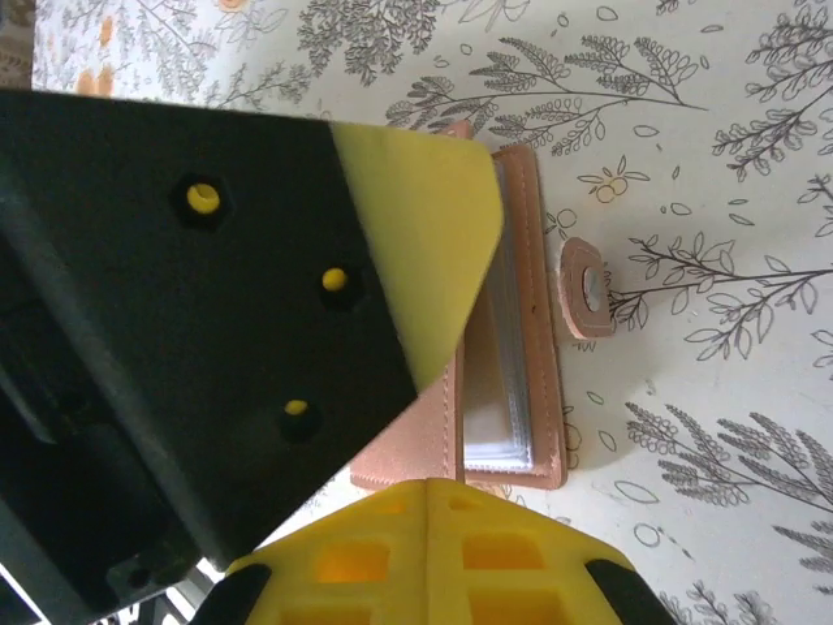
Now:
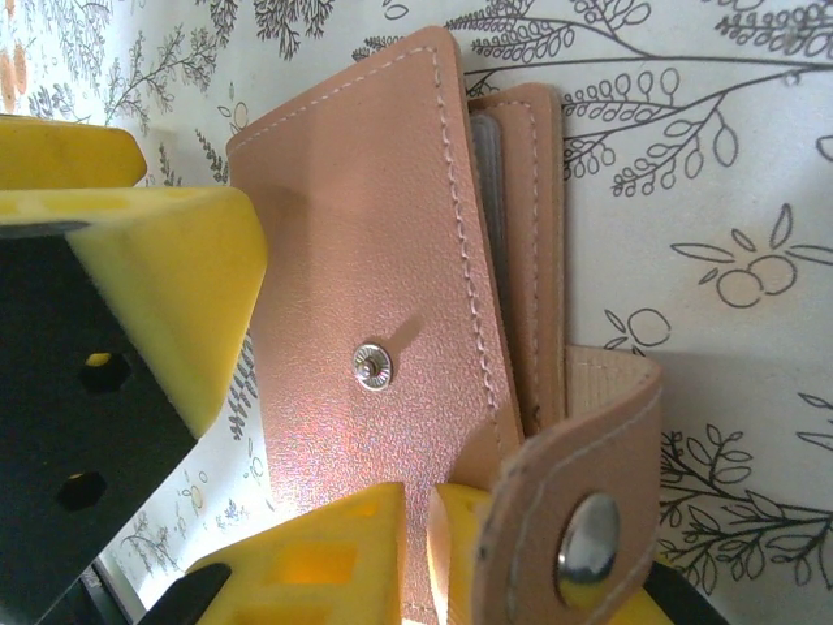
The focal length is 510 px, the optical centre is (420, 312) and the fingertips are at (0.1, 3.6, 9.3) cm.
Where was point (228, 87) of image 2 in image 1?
[317, 102]
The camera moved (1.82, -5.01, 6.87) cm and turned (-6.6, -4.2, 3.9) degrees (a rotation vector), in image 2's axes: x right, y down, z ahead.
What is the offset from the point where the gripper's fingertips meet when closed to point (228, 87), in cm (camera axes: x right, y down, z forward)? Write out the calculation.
In image 1: (317, 102)
Lens distortion: small
With the camera's turn undone = (317, 102) rotated by (6.6, 4.2, -3.9) degrees = (334, 40)
Shift in x = 334 - 228 = 106 px
Pixels from centre = 334 - 420 = -86 px
Depth = (focal length × move right - pixels from centre × move ahead) / shift = (510 × 1.82 - (-86) × 6.87) / 106 = (928.2 - (-590.82)) / 106 = 1519.02 / 106 = 14.3 cm
Right of the camera = (x - centre x) × depth / focal length = (228 - 420) × 14.3 / 510 = -5.4 cm
Down from the camera = (y - centre y) × depth / focal length = (87 - 312) × 14.3 / 510 = -6.3 cm
From the fingertips = (right, down, depth) - fingertips = (-5.4, -6.3, 14.3) - (0.1, 3.6, 9.3) = (-5.5, -9.9, 5.0) cm
Would the fingertips close on that exact spot? no
